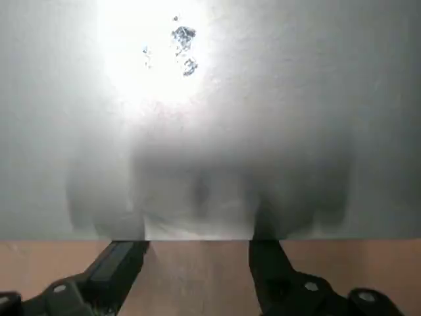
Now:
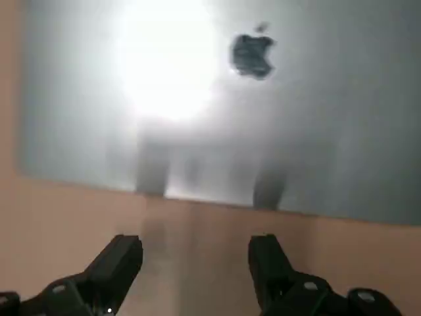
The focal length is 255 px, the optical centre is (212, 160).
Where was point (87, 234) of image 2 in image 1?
out of view
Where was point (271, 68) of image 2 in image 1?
out of view
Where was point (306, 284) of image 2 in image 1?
on the gripper
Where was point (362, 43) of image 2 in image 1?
out of view
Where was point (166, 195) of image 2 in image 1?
out of view
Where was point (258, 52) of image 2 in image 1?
out of view
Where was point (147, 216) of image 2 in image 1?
out of view
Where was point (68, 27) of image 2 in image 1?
out of view
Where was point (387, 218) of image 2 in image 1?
out of view
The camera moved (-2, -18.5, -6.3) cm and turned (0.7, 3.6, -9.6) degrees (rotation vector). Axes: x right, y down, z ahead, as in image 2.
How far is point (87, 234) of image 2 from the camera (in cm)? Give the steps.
In image 1: out of view, so can't triangulate
Depth by eye ≈ 19.0 cm
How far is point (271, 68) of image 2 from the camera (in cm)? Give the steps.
In image 1: out of view, so can't triangulate
Depth by eye ≈ 17.6 cm
